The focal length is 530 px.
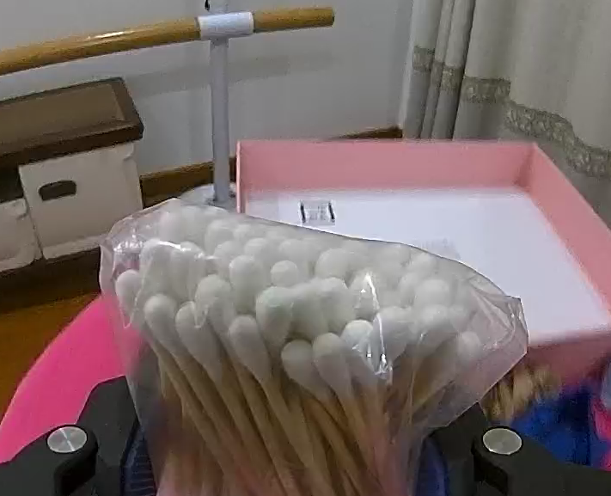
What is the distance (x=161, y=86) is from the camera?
5.029 ft

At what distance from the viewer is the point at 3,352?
4.154 ft

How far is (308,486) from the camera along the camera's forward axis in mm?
92

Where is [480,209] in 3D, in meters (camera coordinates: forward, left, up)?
(0.517, -0.173, 0.036)

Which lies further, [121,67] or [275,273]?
[121,67]

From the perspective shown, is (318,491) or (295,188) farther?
(295,188)

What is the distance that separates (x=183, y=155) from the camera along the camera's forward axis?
5.573 ft

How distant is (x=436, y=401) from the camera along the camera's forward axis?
0.084 m

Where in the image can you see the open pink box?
[604,247]

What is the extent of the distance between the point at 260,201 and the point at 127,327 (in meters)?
0.426

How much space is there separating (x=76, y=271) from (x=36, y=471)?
156.9cm

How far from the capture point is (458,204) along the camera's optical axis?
1.708 feet

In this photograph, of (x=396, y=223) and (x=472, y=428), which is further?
(x=396, y=223)

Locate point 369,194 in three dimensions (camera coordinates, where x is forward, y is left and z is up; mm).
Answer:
(525, -62, 51)

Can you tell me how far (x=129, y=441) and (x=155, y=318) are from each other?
0.023m

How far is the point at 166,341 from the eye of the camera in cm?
8.3

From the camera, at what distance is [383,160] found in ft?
1.746

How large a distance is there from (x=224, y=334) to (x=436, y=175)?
0.491 metres
